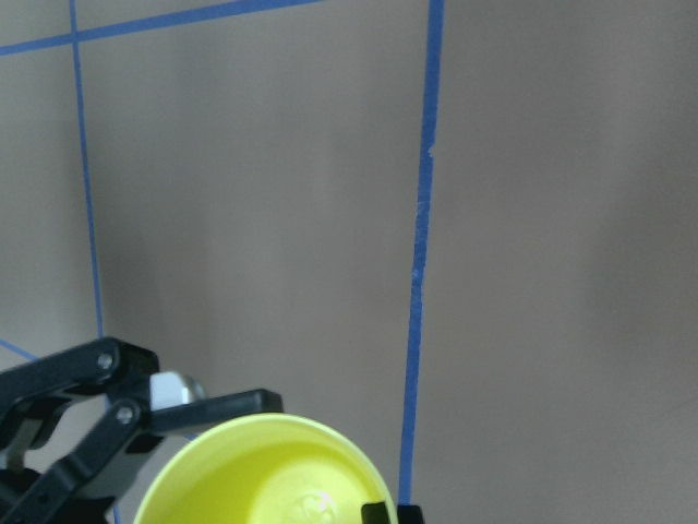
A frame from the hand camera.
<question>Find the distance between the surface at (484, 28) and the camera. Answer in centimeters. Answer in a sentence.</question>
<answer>The range from the camera to the surface at (484, 28) is 29.1 centimetres.</answer>
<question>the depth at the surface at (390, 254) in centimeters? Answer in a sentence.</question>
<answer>The surface at (390, 254) lies at roughly 35.2 centimetres from the camera.</answer>
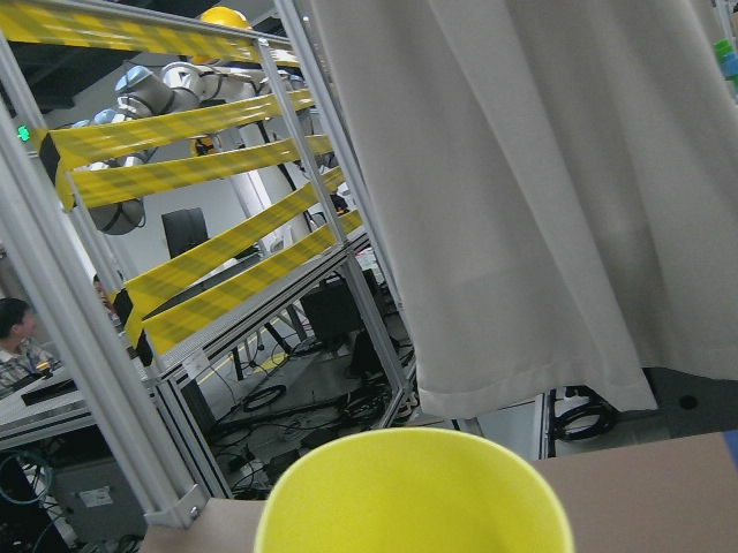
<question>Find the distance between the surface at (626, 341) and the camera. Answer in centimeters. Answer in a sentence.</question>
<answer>The range from the camera to the surface at (626, 341) is 78.6 centimetres.</answer>
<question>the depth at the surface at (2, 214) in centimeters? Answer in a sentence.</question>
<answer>The surface at (2, 214) lies at roughly 37.8 centimetres from the camera.</answer>
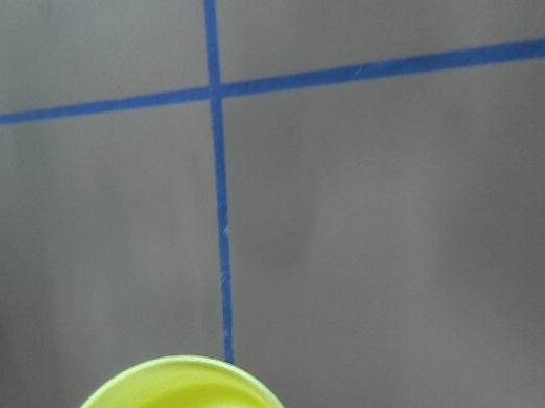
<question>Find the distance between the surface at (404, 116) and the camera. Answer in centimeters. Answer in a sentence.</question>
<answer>The range from the camera to the surface at (404, 116) is 30.2 centimetres.</answer>
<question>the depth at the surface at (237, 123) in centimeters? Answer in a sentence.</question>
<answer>The surface at (237, 123) lies at roughly 35.9 centimetres from the camera.</answer>
